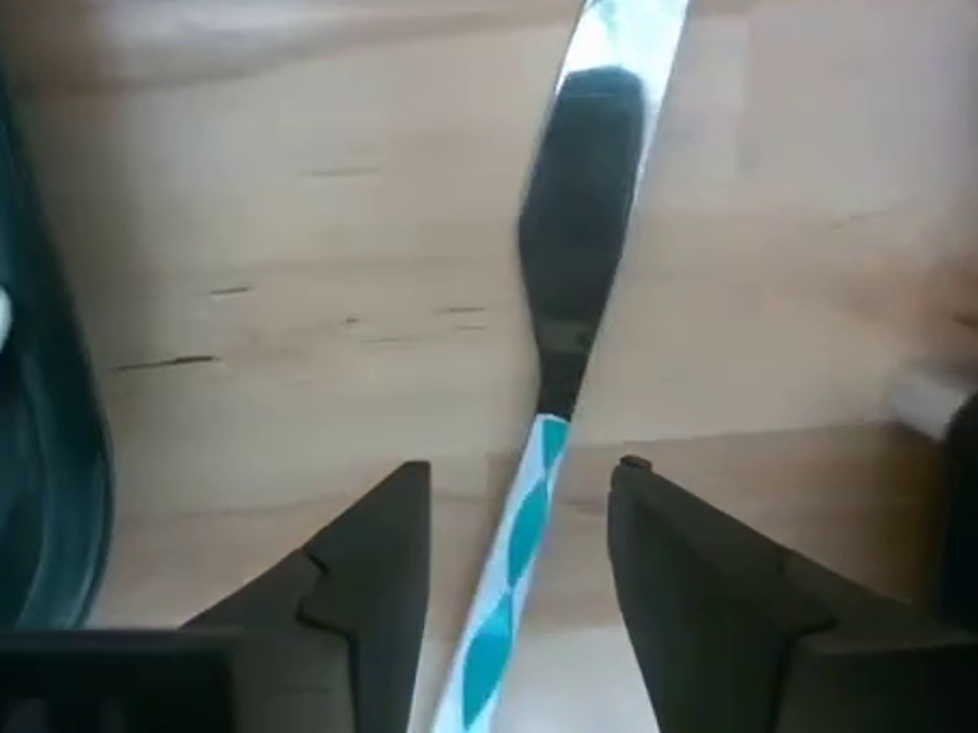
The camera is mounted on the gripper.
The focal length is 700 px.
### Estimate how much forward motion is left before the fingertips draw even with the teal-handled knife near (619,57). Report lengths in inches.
Approx. 1.2 in.

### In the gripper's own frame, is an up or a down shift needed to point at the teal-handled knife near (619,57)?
Up.

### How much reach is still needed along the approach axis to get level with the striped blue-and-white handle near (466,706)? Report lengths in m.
Approx. 0.024 m.

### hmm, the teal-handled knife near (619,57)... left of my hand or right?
Right.

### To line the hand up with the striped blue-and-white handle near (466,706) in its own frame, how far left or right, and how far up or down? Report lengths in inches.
Left: 0.3 in; down: 2.8 in.

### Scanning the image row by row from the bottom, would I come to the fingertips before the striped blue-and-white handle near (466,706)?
No.

